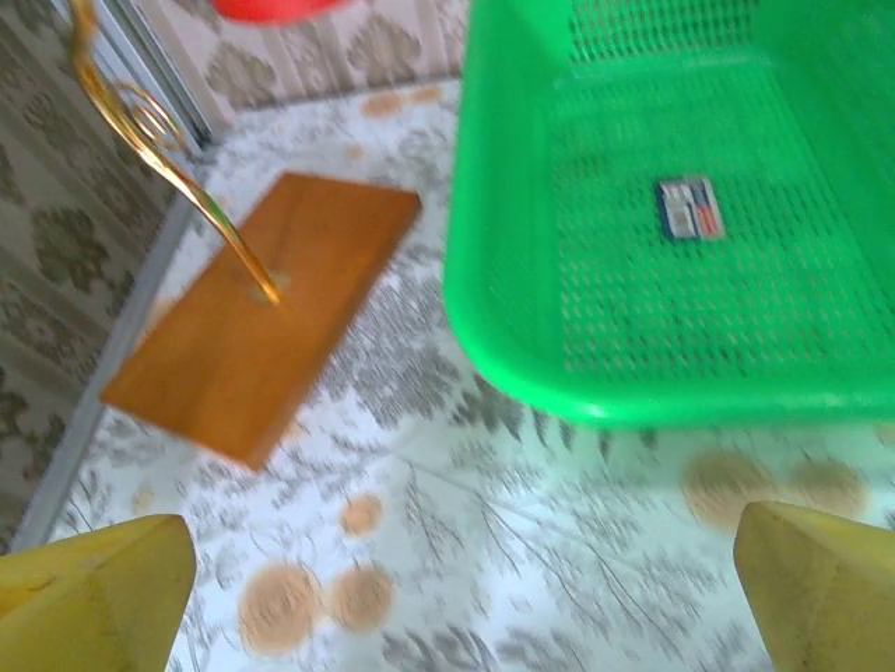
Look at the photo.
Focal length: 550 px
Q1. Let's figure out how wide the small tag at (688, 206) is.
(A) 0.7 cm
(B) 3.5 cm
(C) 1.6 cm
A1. B

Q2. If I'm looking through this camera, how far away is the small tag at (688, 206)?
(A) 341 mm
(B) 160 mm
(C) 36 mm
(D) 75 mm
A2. A

